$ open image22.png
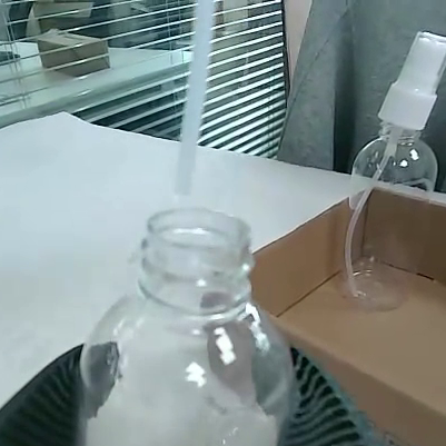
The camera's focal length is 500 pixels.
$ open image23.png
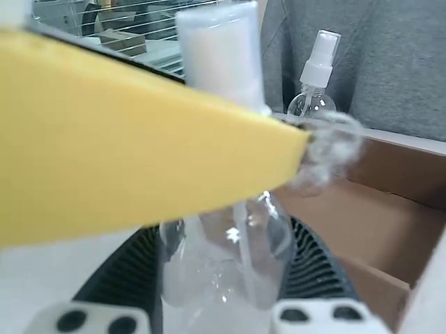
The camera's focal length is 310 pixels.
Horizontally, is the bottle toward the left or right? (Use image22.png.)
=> Right.
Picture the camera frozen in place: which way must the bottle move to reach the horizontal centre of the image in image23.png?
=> Left.
